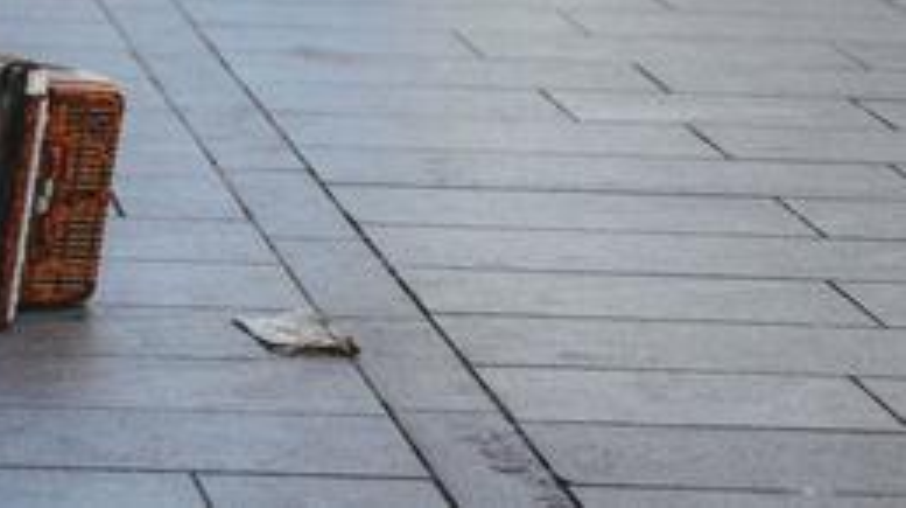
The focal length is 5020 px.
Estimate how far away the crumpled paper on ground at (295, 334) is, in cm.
862.3
